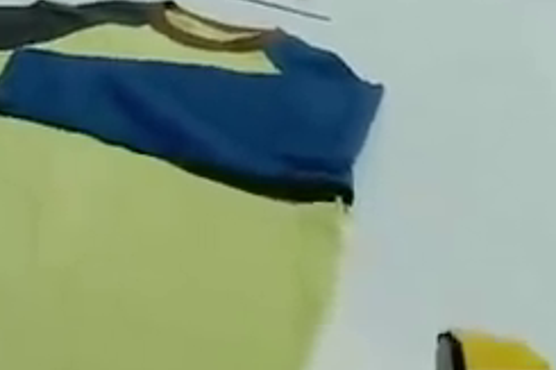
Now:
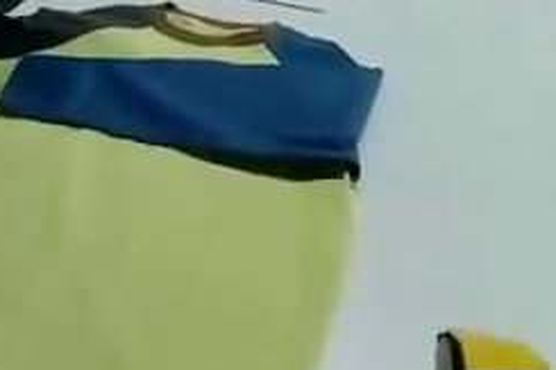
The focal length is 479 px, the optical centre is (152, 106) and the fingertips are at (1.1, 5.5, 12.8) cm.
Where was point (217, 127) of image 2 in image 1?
[211, 139]
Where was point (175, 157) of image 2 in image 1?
[166, 169]
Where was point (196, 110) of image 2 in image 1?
[190, 119]
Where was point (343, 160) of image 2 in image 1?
[337, 183]
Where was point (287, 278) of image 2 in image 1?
[270, 305]
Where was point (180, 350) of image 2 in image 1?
out of view
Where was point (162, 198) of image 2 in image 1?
[151, 211]
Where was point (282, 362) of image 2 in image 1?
out of view
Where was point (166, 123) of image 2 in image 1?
[159, 132]
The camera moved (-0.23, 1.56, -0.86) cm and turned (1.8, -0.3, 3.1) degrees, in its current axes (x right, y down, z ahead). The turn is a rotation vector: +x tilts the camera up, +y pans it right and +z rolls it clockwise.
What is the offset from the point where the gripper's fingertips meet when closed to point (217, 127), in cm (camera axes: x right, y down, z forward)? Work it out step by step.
In image 1: (211, 139)
Lens distortion: small
Without the rotation = (211, 139) rotated by (-1.8, 0.3, -3.1) degrees = (216, 151)
Disparity in y = 151 − 127 = 24 px
Pixels from centre = 151 − 106 = 45 px
Depth = (focal length × move down − pixels from centre × move ahead) / disparity = (479 × 1.56 − 45 × (-0.86)) / 24 = (747.24 − (-38.7)) / 24 = 785.94 / 24 = 32.7 cm
Right of the camera = (x − centre x) × depth / focal length = (217 − 152) × 32.7 / 479 = 4.4 cm
Down from the camera = (y − centre y) × depth / focal length = (127 − 106) × 32.7 / 479 = 1.4 cm
Offset = (right, down, depth) − fingertips = (4.4, 1.4, 32.7) − (1.1, 5.5, 12.8) = (3.3, -4.1, 19.9) cm
Between the fingers? no
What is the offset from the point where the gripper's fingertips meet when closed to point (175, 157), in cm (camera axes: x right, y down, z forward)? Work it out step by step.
In image 1: (166, 169)
Lens distortion: small
Without the rotation = (166, 169) rotated by (-1.8, 0.3, -3.1) degrees = (172, 183)
Disparity in y = 183 − 157 = 26 px
Pixels from centre = 183 − 106 = 77 px
Depth = (focal length × move down − pixels from centre × move ahead) / disparity = (479 × 1.56 − 77 × (-0.86)) / 26 = (747.24 − (-66.22)) / 26 = 813.46 / 26 = 31.3 cm
Right of the camera = (x − centre x) × depth / focal length = (175 − 152) × 31.3 / 479 = 1.5 cm
Down from the camera = (y − centre y) × depth / focal length = (157 − 106) × 31.3 / 479 = 3.3 cm
Offset = (right, down, depth) − fingertips = (1.5, 3.3, 31.3) − (1.1, 5.5, 12.8) = (0.4, -2.2, 18.5) cm
Between the fingers? no
